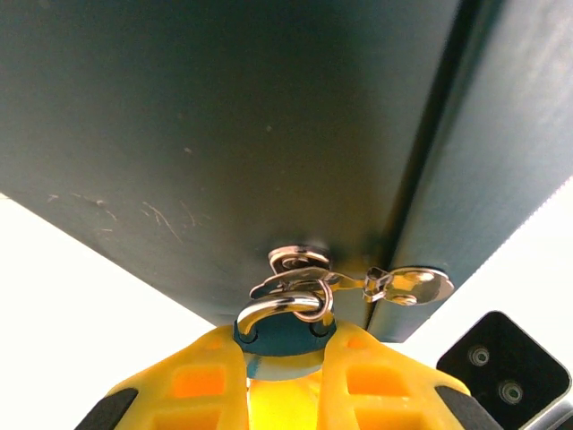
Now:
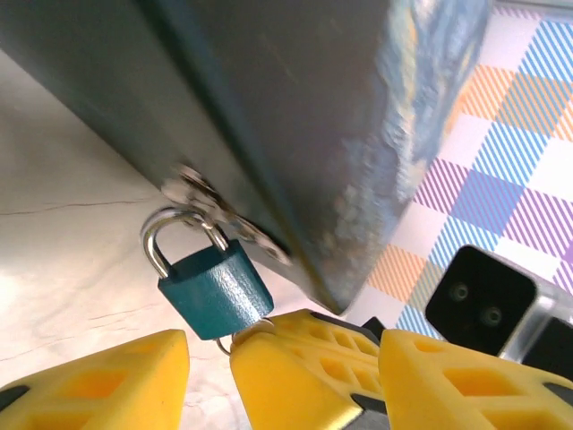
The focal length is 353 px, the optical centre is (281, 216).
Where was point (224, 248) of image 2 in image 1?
moved
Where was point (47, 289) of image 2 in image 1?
out of view
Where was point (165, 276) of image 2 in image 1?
moved
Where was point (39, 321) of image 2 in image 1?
out of view
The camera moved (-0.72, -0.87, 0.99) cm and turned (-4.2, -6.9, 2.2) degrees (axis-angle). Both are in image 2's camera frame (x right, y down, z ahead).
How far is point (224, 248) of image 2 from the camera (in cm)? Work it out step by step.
In image 1: it moved, so can't triangulate
Estimated depth: about 9.6 cm
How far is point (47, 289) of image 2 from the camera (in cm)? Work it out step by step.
In image 1: out of view, so can't triangulate
Estimated depth: about 11.2 cm
